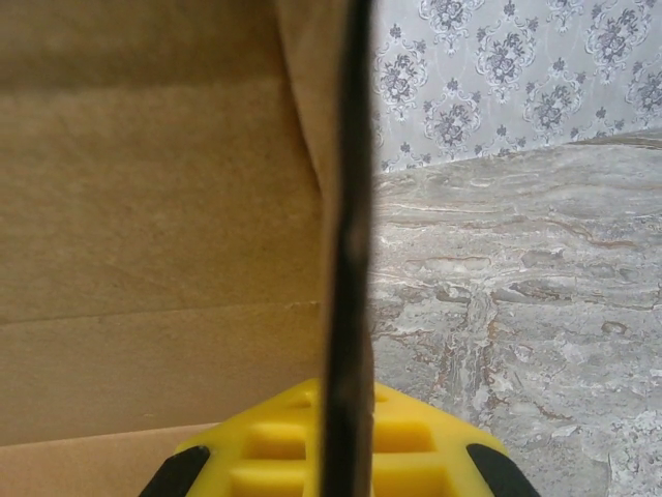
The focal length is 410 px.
Query: camera to pixel (444, 119) distance pls
Measure in millimetres. No need to be exact.
Result: Around 473 millimeters
Query: Between pixel (540, 329) and pixel (443, 255), what's closest to the camera?
Result: Pixel (540, 329)
Query: I'd like the distance from the camera to pixel (250, 427). Measure in millimetres. No need to be exact.
Result: Around 71 millimeters
Query: Looking at this photo, what's the depth of pixel (481, 358)? Measure in millimetres. No need to be exact.
Result: Around 262 millimeters
Query: From where this photo was taken, how far away is pixel (494, 322)? Measure in millimetres. No need to be exact.
Result: Around 282 millimeters
